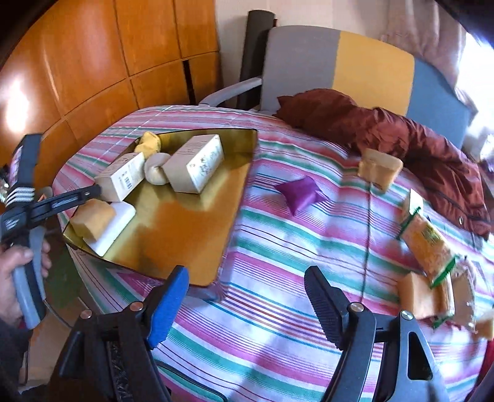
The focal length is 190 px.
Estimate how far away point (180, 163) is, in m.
0.25
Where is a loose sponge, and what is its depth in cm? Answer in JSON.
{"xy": [378, 167], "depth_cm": 25.4}
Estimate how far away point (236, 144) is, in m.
0.33
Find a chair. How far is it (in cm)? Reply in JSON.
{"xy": [308, 62], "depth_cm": 64.4}
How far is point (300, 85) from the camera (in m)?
0.75
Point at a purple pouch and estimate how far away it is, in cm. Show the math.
Pixel: (298, 193)
Edges: (296, 179), (307, 206)
Span in the image = sqrt((307 - 296)^2 + (206 - 179)^2) = 29 px
Real span: about 4.0 cm
Distance from the camera = focal length * real span / span in the image = 190 * 4.0 / 29 = 26.2 cm
